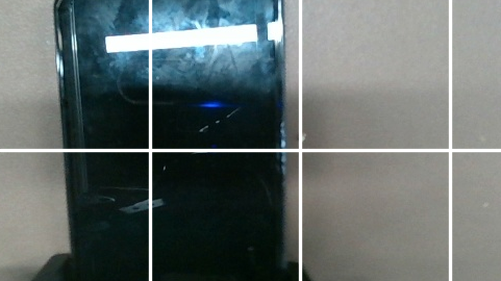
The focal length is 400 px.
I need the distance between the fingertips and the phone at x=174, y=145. Approx. 6.7 cm.
